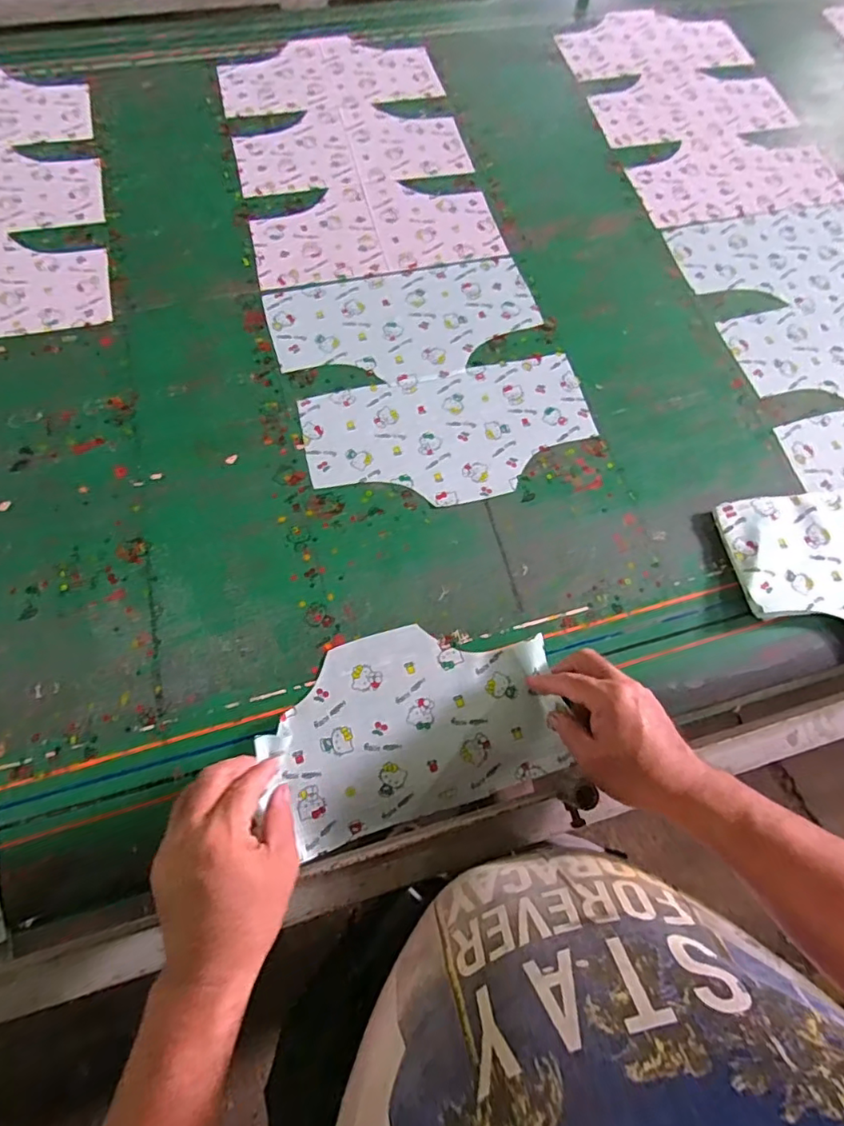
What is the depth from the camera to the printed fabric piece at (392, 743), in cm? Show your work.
Edge pixels: (256, 760), (546, 656)
True span across the view: about 28.5 cm
Apparent span = sqrt((546 - 256)^2 + (760 - 656)^2) = 308 px
Focal length: about 560 px
Depth = focal length * true span / apparent span = 560 * 28.5 / 308 = 51.8 cm
